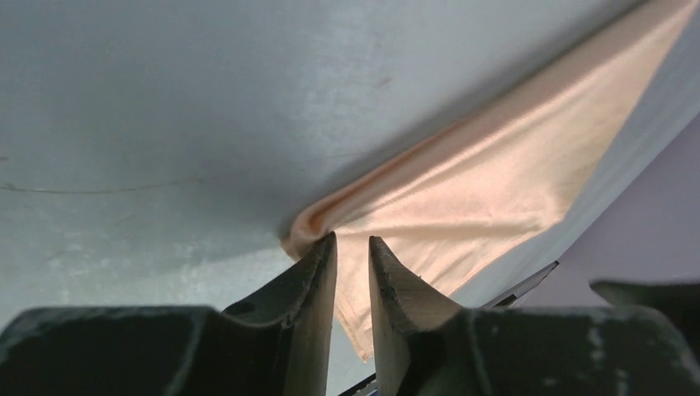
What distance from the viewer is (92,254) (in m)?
0.09

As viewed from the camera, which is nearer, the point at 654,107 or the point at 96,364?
the point at 96,364

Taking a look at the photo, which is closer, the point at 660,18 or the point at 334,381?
the point at 660,18

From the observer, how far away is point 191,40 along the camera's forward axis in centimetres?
7.2

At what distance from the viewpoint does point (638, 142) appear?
448mm

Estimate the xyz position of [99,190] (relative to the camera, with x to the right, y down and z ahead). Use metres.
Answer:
(-0.058, -0.002, 0.081)

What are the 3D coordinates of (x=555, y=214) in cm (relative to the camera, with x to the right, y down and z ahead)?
(19.8, 1.4, 34.4)

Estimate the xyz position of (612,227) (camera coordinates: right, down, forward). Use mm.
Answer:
(550, 58, 742)

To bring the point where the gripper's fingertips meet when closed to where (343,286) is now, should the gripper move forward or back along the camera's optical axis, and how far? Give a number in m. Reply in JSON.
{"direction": "forward", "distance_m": 0.045}

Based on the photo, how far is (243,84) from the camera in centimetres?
8.5

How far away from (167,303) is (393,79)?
106 mm

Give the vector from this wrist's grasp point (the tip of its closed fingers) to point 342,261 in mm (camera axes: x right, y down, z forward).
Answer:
(-3, 13, 25)

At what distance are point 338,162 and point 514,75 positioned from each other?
0.10 meters

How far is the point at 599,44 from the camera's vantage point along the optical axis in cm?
17.6

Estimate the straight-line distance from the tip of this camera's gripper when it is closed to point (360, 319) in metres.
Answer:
0.11

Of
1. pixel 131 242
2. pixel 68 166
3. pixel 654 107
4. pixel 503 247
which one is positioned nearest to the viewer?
pixel 68 166

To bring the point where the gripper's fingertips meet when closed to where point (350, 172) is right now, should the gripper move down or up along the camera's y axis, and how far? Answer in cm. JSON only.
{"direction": "up", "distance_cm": 2.8}

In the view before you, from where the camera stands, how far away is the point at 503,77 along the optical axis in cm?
15.3

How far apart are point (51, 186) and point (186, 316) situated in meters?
0.07

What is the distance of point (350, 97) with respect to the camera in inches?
4.26

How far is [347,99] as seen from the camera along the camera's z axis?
4.25 inches

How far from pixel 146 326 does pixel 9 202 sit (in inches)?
2.57

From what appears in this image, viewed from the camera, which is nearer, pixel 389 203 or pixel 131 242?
pixel 131 242

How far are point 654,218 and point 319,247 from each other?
2.707ft

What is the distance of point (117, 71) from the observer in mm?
68

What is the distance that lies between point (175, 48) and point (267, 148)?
0.04m

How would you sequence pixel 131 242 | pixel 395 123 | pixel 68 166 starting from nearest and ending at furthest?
pixel 68 166
pixel 131 242
pixel 395 123
